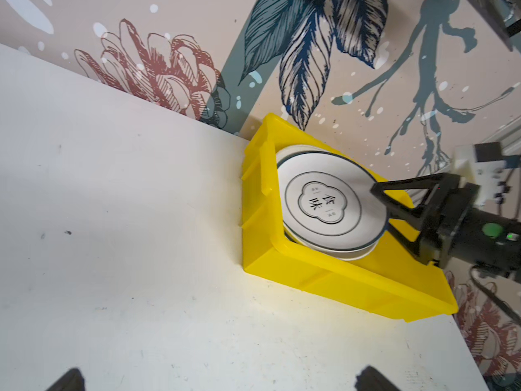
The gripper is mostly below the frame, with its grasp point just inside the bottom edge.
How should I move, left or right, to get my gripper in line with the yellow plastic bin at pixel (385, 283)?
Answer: right
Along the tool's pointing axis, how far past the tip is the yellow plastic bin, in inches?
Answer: 9.5
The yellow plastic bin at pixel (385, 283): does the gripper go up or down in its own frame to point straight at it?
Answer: down
